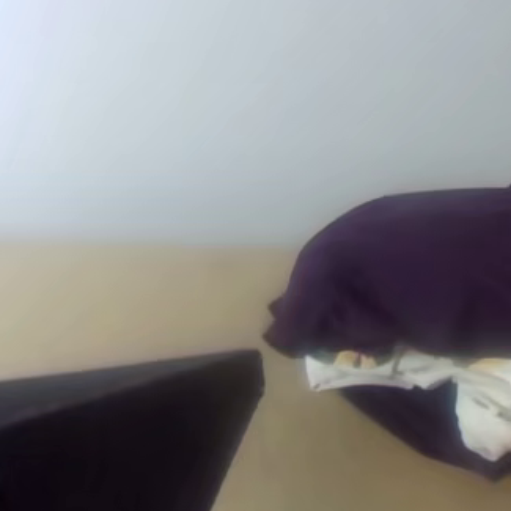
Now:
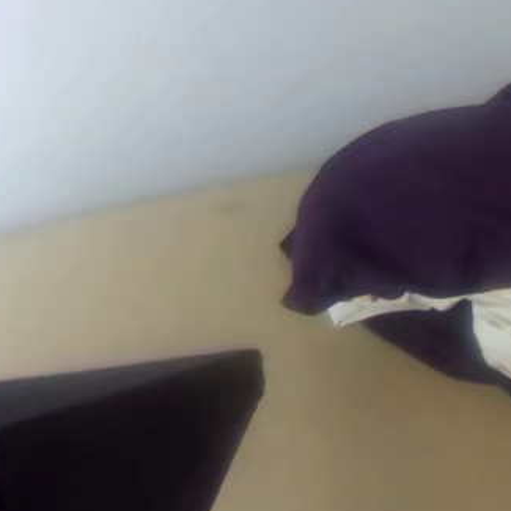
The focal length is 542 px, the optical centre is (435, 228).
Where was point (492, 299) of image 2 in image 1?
[480, 378]
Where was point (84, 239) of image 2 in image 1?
[71, 263]
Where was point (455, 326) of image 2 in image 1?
[437, 405]
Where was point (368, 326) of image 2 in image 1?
[346, 395]
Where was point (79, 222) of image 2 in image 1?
[70, 247]
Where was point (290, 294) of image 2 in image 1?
[274, 329]
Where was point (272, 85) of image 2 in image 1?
[286, 164]
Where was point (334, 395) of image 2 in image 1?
[297, 454]
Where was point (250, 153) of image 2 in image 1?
[251, 228]
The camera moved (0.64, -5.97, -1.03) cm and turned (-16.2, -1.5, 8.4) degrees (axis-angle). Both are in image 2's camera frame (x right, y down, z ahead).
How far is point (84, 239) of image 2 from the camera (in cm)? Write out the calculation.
In image 1: (71, 263)
Lens distortion: too large to triangulate
Estimated depth ≈ 52.4 cm
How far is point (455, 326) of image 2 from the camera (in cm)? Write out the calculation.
In image 1: (437, 405)
Lens distortion: too large to triangulate
Estimated depth ≈ 42.4 cm
